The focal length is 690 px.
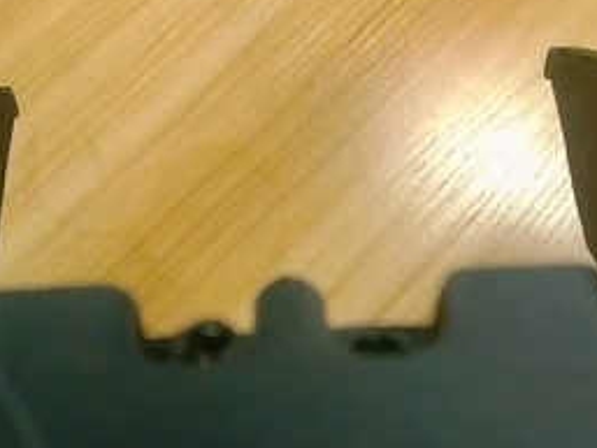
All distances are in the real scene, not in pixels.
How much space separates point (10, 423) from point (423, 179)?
249 millimetres

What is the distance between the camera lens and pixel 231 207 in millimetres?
277

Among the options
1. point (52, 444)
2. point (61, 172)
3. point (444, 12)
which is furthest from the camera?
point (444, 12)

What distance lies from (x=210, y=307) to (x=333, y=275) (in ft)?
0.163

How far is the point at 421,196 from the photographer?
28.4cm

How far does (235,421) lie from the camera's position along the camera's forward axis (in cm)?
4.7

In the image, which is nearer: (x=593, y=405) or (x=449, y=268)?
(x=593, y=405)

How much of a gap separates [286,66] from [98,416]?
0.822ft

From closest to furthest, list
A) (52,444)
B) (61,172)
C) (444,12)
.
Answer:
(52,444)
(61,172)
(444,12)

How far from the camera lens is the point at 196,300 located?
27.2 centimetres

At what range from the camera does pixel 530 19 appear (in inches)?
11.67

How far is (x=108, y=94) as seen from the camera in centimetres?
27.8

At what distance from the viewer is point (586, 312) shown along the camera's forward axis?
0.177ft

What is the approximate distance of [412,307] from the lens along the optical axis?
0.279 metres

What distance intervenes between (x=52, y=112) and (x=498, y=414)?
26.1 centimetres

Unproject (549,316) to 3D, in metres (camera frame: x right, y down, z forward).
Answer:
(0.019, 0.007, 0.054)

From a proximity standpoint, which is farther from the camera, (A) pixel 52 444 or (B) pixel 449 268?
(B) pixel 449 268

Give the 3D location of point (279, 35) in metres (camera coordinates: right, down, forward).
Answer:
(-0.008, -0.080, 0.287)

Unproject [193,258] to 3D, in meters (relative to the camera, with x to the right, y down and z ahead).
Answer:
(-0.041, 0.013, 0.273)

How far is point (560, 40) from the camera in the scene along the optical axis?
29.6 centimetres

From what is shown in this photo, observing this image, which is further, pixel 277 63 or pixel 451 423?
pixel 277 63

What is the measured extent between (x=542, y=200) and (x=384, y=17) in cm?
10.1

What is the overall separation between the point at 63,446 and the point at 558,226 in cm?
26.9
